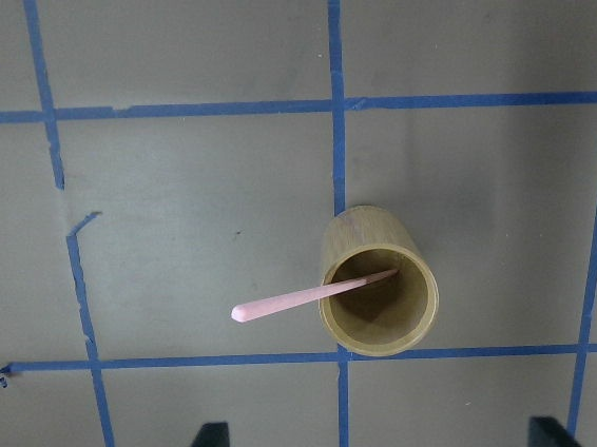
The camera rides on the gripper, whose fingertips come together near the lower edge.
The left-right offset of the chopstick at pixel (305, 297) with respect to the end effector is 32 mm to the left.
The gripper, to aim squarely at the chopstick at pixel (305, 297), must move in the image up.
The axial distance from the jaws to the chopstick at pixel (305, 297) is 131 mm.
